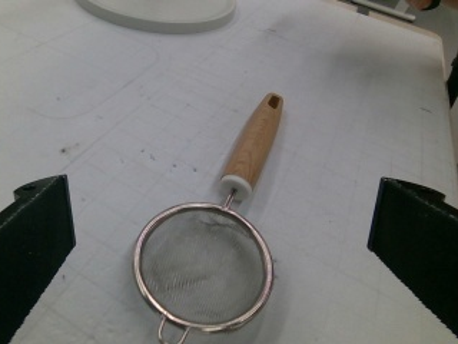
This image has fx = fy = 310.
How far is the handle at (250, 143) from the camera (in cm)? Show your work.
Actual span ~ 2.2 cm
Endpoints: (239, 139), (268, 151)
Span in the image = sqrt((268 - 239)**2 + (151 - 139)**2) = 31 px
Distance = focal length * actual span / span in the image = 310 * 2.2 / 31 = 22.0 cm
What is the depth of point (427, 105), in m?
0.327
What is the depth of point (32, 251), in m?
0.074
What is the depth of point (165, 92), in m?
0.272
